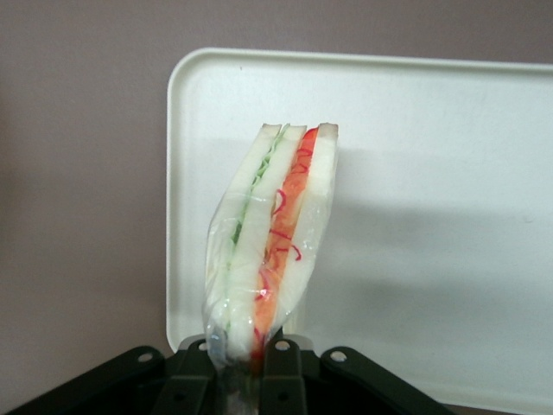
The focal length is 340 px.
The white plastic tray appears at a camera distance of 11 in.
